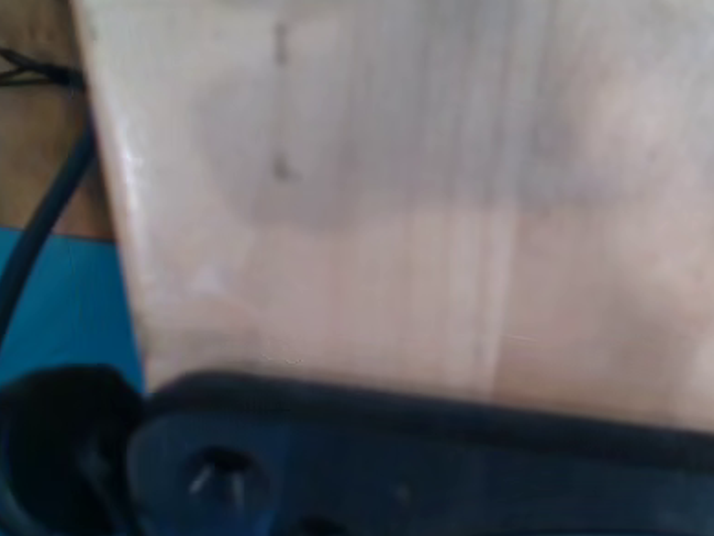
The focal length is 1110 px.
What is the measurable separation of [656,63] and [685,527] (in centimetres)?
6.1

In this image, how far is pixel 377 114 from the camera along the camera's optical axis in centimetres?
10.5

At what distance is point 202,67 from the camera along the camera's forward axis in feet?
0.34

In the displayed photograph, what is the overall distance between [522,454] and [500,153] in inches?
1.56

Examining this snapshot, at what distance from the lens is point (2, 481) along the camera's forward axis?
0.14m

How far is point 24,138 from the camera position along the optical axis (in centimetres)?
127.6

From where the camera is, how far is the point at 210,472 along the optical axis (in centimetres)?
13.9

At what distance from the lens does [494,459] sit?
0.13 meters

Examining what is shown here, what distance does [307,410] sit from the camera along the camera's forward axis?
132mm

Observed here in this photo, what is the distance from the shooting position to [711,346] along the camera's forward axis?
0.12m

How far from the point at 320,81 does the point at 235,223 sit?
0.02 metres

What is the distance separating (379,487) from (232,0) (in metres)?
0.06

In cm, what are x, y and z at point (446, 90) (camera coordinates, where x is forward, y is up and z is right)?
(10.3, 1.6, 0.8)

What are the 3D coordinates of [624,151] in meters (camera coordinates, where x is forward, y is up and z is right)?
(0.104, 0.011, 0.025)

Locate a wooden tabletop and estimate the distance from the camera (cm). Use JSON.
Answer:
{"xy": [569, 140], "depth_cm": 10.4}

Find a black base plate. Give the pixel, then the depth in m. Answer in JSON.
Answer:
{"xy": [441, 480], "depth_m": 0.133}

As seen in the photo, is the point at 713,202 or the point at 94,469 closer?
the point at 713,202
